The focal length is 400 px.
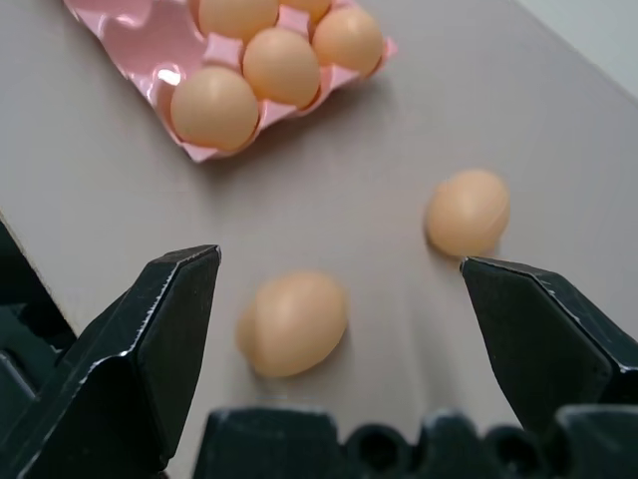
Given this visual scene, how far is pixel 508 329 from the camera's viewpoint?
3.20 inches

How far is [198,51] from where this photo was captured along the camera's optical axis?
201 millimetres

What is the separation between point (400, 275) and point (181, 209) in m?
0.109

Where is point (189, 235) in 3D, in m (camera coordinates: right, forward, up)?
(-0.058, 0.183, 0.002)

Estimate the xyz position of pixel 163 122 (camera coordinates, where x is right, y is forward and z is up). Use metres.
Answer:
(-0.070, 0.183, 0.054)

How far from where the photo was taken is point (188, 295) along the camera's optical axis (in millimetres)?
75

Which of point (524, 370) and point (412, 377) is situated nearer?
point (524, 370)

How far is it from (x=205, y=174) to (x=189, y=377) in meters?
0.141

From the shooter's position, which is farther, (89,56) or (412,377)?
(89,56)

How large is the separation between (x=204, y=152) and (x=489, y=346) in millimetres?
140

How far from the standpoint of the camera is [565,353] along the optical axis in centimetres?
6.5

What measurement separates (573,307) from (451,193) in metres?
0.127

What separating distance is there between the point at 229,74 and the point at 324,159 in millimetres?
65

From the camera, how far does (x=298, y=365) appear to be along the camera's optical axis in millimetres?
141

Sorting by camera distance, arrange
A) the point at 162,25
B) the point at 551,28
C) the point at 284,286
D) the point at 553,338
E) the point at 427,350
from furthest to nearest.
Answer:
1. the point at 551,28
2. the point at 162,25
3. the point at 427,350
4. the point at 284,286
5. the point at 553,338

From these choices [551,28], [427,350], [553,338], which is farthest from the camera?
[551,28]

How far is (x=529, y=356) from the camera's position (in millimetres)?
74

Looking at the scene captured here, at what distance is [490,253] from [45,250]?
0.212 meters

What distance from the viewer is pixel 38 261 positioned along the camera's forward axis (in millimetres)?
169

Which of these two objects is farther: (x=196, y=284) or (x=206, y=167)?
(x=206, y=167)

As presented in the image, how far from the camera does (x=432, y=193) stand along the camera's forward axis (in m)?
0.215

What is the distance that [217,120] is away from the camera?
17.2 cm

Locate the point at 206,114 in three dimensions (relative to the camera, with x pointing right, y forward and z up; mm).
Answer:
(-47, 172, 54)
